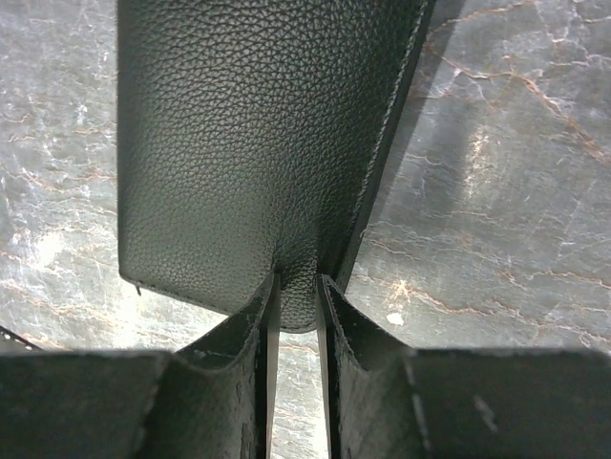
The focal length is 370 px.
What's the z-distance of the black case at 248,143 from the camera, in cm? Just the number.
14
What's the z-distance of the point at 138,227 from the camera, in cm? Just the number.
16
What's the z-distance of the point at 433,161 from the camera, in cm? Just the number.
14
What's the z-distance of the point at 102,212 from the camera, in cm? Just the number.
20
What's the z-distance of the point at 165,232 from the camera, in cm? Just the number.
16
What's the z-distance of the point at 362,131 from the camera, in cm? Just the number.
13
